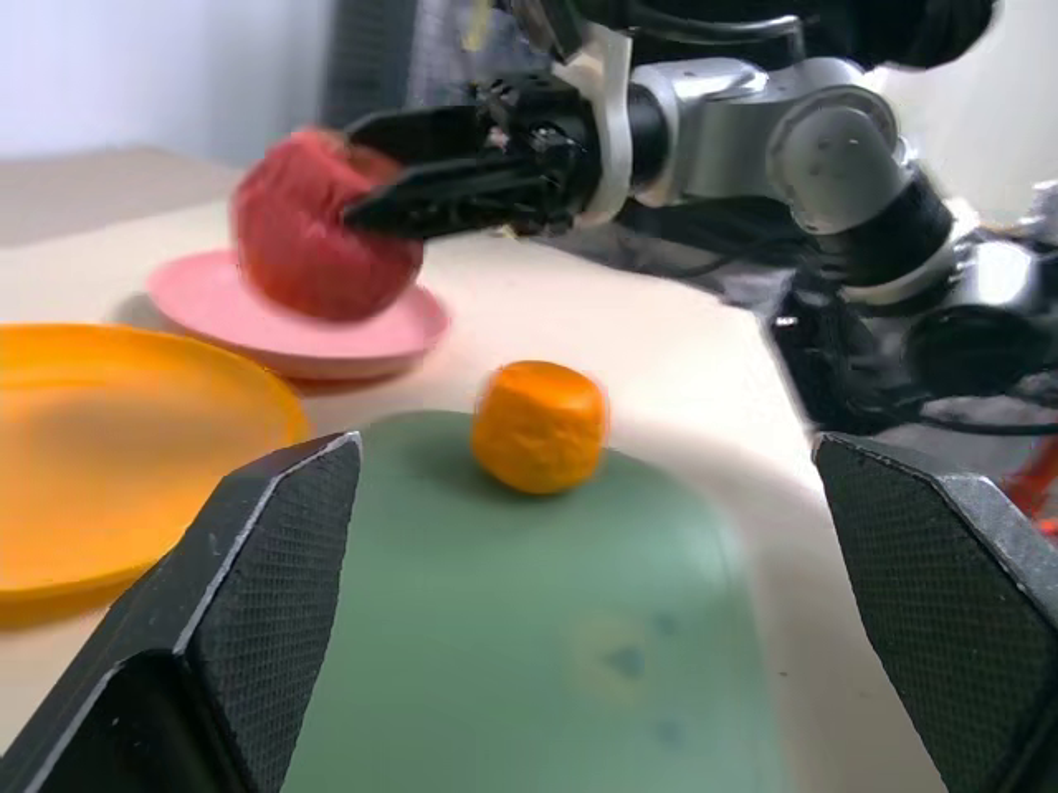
1. Give the depth of the pink plate relative to the camera. Answer in a sentence.
The depth is 433 mm.
2. Give the depth of the orange-yellow fruit at [541, 422] relative to the camera. Answer in a sentence.
The depth is 307 mm.
3. Ignore everything else; how wide is the orange-yellow fruit at [541, 422]? Answer in a sentence.
I'd put it at 65 mm.
4. Estimate, in the real 3D scene, the distance from the pink plate at [200, 289] to the orange-yellow fruit at [541, 422]. Tell me briefly.
Somewhere around 270 mm.
